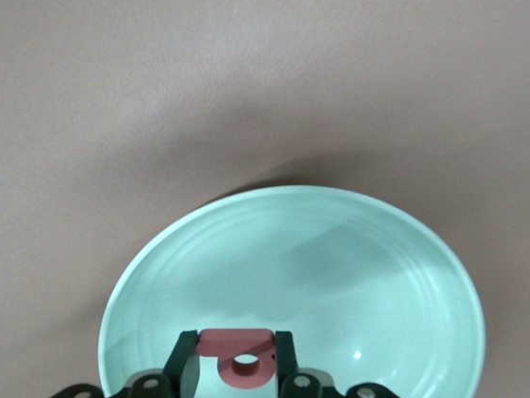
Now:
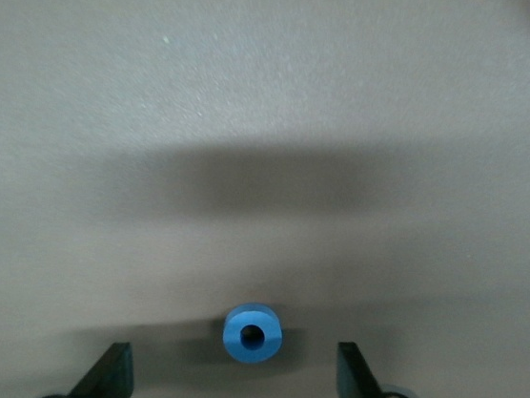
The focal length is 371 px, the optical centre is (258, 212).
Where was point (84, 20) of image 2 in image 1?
out of view
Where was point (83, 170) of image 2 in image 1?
out of view
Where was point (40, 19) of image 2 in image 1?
out of view
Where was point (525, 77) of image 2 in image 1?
out of view
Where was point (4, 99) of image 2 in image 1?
out of view
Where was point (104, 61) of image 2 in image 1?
out of view
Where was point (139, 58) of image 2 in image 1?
out of view
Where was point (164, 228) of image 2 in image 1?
out of view
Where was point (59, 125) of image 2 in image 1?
out of view
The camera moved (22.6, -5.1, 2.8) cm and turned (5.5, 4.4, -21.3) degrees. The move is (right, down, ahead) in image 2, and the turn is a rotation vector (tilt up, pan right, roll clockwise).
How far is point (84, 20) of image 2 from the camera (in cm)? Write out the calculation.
In image 1: out of view, so can't triangulate
Depth ≈ 14.0 cm
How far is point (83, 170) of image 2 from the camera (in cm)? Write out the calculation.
In image 1: out of view, so can't triangulate
Depth ≈ 15.1 cm
